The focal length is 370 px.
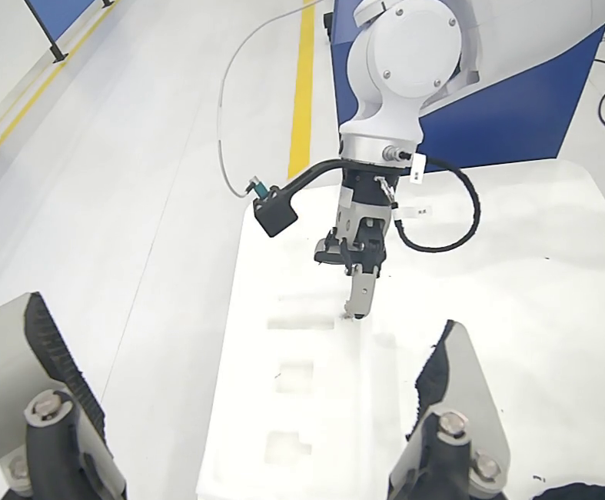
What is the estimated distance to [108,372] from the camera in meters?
1.227

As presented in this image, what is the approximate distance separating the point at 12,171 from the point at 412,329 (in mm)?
2959

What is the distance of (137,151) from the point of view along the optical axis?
7.219 feet

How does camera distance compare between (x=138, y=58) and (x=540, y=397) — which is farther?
(x=138, y=58)

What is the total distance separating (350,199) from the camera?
0.395m

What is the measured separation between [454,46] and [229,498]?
489mm

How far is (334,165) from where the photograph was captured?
381 millimetres

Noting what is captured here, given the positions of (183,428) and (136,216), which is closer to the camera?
(183,428)

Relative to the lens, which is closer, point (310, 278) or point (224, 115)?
point (310, 278)

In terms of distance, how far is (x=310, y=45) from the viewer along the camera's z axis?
106.16 inches

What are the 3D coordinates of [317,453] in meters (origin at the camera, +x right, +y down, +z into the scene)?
(0.020, 0.231, 0.396)

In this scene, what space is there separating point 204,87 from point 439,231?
238.4cm

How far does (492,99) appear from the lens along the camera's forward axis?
684 millimetres

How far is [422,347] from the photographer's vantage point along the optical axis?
1.650ft

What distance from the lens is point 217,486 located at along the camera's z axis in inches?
14.91

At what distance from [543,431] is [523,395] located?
0.146 feet

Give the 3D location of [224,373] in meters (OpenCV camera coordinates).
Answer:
(-0.106, 0.168, 0.479)

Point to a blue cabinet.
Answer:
(477, 95)
